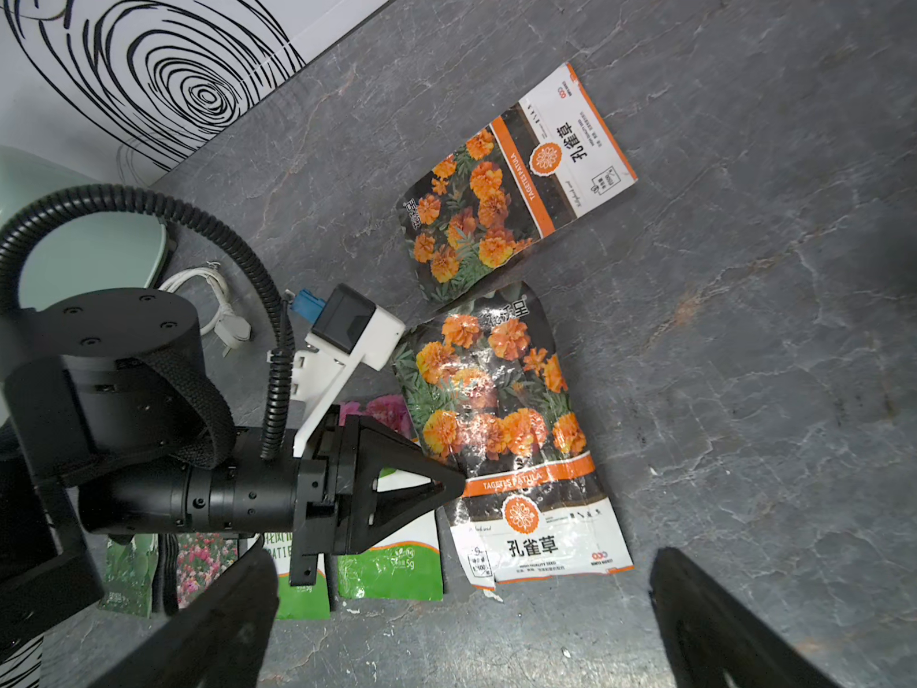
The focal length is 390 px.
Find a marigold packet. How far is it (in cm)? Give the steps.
Location: (541, 167)
Endpoints: (408, 247), (602, 121)
Size in pixels = sqrt((602 - 408)^2 + (247 - 121)^2) = 231 px
Actual size: about 17.4 cm
Distance = focal length * actual size / size in pixels = 390 * 17.4 / 231 = 29.4 cm
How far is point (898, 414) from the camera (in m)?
0.188
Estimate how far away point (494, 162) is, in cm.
31.3
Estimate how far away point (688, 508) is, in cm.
22.1
